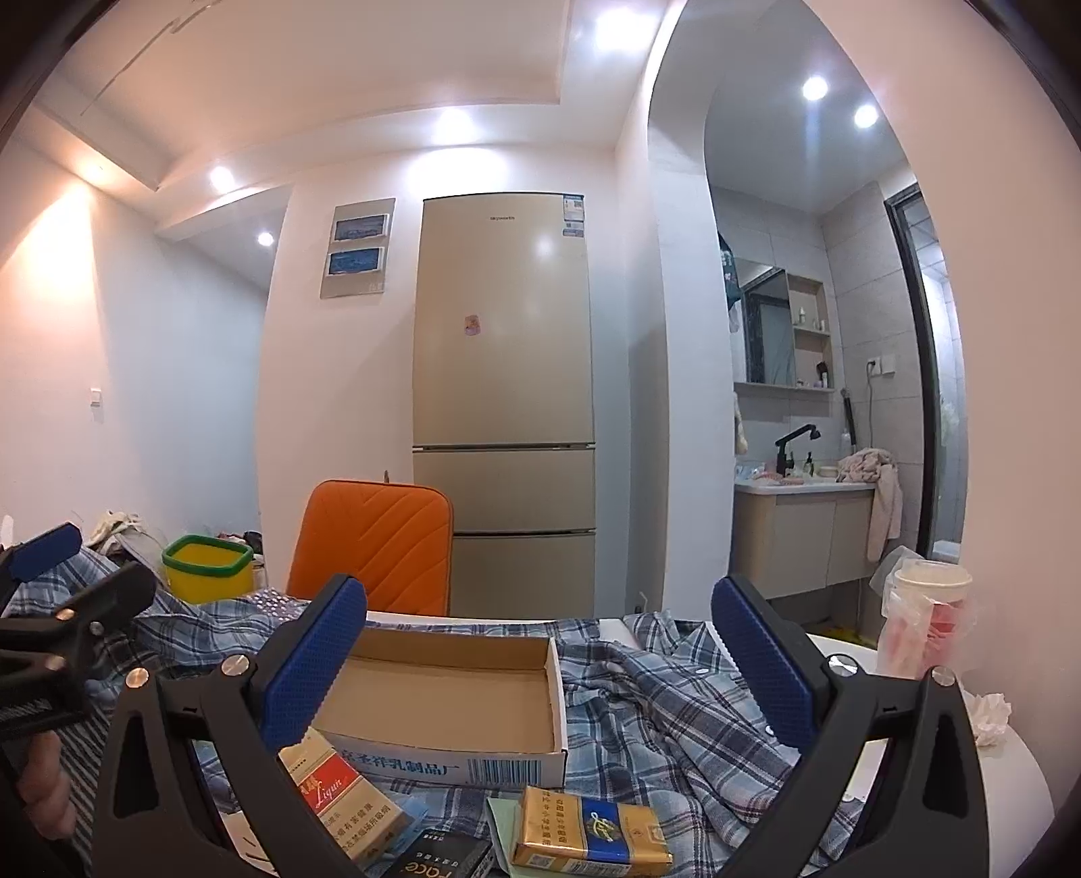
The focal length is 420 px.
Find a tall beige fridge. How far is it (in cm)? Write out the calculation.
Position in the image: (500, 336)
Endpoints: (414, 407), (592, 405)
Size in pixels = √((592 - 414)² + (407 - 405)²) = 178 px
Physical size ≈ 51.4 cm
Depth = focal length × physical size / size in pixels = 420 × 51.4 / 178 = 121.3 cm
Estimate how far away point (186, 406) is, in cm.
222.5
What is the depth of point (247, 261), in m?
2.382
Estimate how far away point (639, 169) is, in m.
1.356
